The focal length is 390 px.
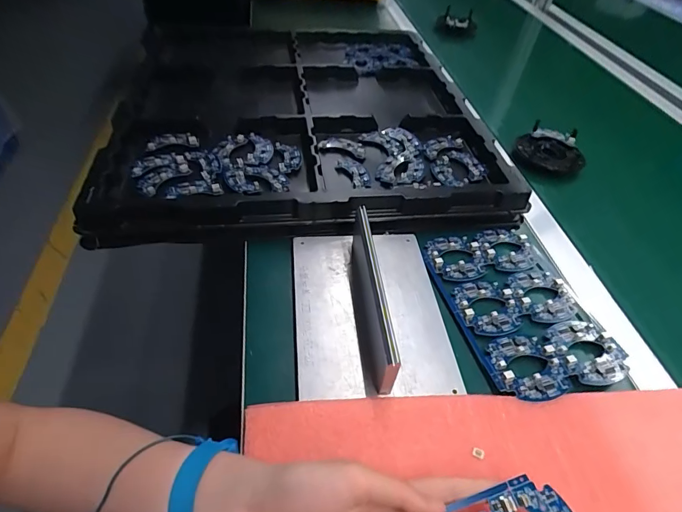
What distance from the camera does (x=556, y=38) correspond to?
1.272 meters

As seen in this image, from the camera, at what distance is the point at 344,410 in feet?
0.979

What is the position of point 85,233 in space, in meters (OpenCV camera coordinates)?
(-0.260, -0.023, 0.405)

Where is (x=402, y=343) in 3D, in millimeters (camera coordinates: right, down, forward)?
(57, 81, 359)

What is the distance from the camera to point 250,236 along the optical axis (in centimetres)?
43.0

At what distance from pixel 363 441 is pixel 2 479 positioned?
0.846ft

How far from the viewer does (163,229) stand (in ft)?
1.379

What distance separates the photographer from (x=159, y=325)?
49.6 centimetres

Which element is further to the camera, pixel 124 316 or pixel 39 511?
pixel 124 316

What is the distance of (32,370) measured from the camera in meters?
0.477

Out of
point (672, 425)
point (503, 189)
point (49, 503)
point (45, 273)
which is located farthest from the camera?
point (45, 273)

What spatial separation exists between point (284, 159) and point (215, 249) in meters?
0.148

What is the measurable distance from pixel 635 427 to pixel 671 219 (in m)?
0.572

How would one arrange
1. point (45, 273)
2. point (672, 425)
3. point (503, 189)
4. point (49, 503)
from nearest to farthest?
point (49, 503)
point (672, 425)
point (503, 189)
point (45, 273)

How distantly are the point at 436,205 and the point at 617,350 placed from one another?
0.751ft

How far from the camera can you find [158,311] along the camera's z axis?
0.486 m

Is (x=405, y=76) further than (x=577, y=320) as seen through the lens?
Yes

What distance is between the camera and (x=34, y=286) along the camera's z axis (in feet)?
4.337

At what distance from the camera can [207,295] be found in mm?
476

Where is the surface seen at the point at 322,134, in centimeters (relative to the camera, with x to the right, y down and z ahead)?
(-2.5, -16.8, 55.0)

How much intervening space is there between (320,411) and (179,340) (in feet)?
0.941

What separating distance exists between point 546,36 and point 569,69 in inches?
5.17

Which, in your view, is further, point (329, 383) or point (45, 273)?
point (45, 273)
